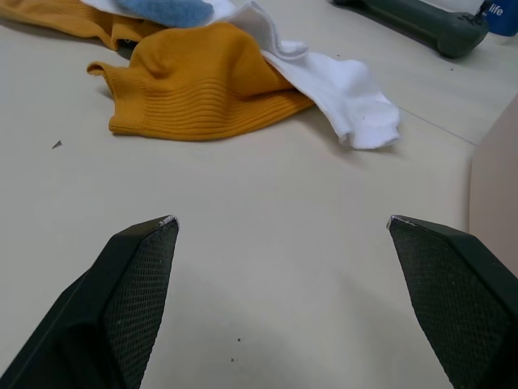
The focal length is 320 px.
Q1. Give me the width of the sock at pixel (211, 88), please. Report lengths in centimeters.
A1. 10.6

